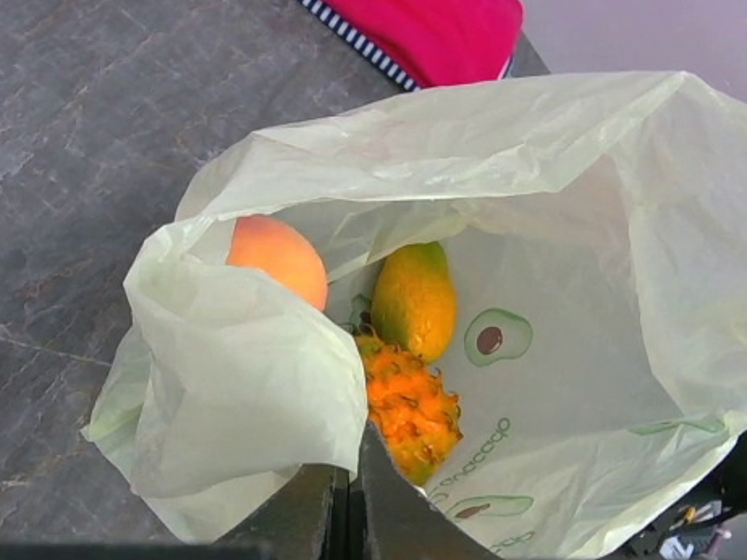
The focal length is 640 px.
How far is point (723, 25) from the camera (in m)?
0.654
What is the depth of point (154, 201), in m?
0.434
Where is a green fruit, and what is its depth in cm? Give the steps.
Location: (500, 334)
Edge pixels: (491, 310), (503, 358)
Size in the image = √((503 - 491)² + (358 - 310)²) = 49 px
Physical size ≈ 3.0 cm
Distance = focal length · physical size / size in the image = 640 · 3.0 / 49 = 39.2 cm
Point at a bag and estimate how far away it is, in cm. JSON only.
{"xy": [518, 172], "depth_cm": 20.9}
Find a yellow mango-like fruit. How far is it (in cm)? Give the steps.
Location: (414, 295)
Edge pixels: (413, 245), (413, 353)
Size in the image = 353 - 245 = 108 px
Physical size ≈ 6.9 cm
Distance = focal length · physical size / size in the image = 640 · 6.9 / 108 = 40.9 cm
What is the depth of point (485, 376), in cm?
39.0
